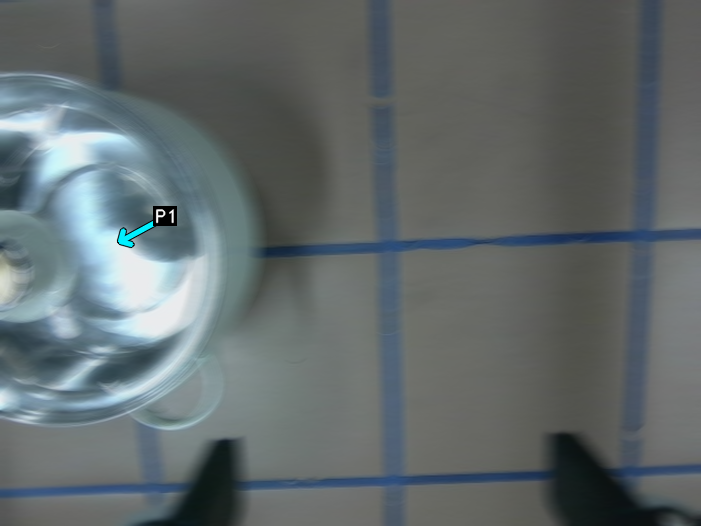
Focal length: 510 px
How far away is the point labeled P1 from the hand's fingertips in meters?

around 0.355 meters

